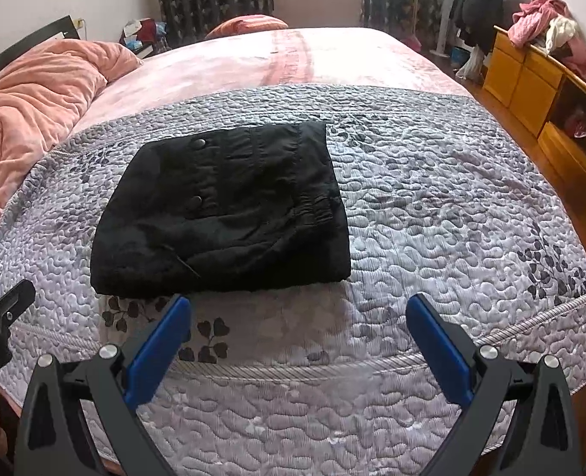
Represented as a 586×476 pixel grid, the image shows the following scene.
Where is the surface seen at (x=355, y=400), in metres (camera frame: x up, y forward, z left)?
(-0.175, 0.237, -0.065)

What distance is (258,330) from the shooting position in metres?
0.283

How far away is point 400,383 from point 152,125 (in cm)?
72.5

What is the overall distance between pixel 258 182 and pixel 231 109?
365 mm

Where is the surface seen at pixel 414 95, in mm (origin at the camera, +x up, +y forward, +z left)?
(380, 575, -325)

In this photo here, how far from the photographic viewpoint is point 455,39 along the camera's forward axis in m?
2.021

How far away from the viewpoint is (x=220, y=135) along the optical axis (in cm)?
32.5

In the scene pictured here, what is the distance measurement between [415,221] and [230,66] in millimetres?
822

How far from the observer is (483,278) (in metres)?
0.288

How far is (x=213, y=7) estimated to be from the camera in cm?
198.2

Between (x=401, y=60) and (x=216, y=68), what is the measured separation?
2.261 feet

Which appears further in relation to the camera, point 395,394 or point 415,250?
point 415,250

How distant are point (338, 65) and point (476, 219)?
0.666 m

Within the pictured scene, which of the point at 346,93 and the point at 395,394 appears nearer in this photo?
the point at 395,394

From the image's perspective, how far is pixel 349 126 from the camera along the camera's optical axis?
48.6cm

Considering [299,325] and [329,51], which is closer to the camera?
[299,325]

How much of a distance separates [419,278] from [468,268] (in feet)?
0.256

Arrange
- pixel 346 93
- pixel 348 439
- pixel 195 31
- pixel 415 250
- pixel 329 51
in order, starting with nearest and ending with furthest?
pixel 348 439 < pixel 415 250 < pixel 346 93 < pixel 329 51 < pixel 195 31

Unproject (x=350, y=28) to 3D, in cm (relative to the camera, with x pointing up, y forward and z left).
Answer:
(120.1, 112.6, -32.2)

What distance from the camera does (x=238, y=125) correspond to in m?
0.506

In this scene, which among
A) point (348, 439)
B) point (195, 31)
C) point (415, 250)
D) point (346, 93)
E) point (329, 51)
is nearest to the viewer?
point (348, 439)

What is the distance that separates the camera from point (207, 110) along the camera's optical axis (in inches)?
22.42

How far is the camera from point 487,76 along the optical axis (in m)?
1.513
